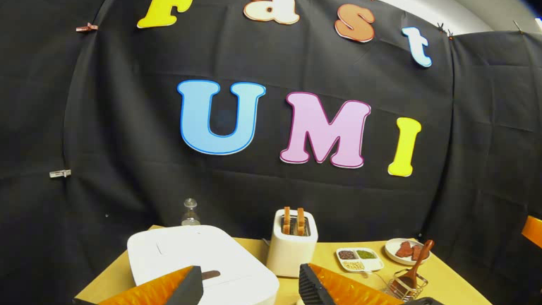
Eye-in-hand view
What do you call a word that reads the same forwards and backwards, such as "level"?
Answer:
A word like that is called a palindrome.
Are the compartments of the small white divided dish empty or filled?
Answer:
They have small pieces of something in them, so the dish isn't empty.
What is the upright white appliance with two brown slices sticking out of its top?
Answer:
It is a toaster with slices of bread in it.
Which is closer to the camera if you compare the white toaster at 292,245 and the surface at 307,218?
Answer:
the white toaster at 292,245
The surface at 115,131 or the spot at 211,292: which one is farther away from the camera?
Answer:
the surface at 115,131
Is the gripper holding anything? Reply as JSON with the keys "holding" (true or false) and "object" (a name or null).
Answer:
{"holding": false, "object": null}
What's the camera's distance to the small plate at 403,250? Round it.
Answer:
27 inches
